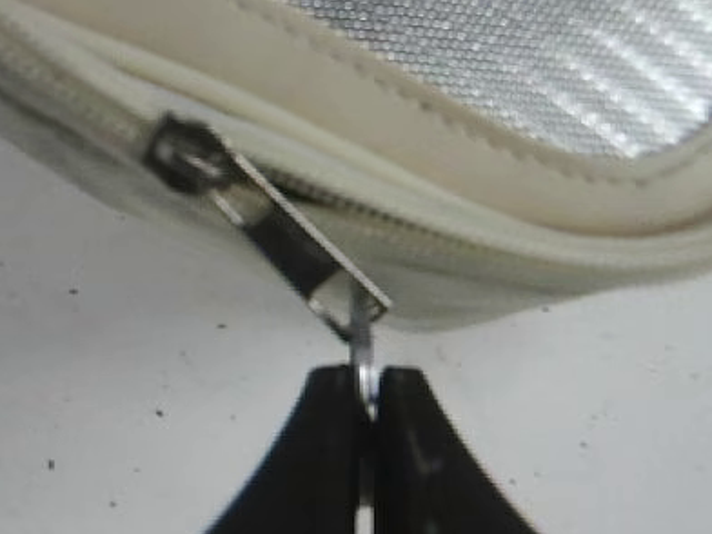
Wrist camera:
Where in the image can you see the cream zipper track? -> (37, 89)
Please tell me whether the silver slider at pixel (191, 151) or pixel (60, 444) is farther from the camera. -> pixel (60, 444)
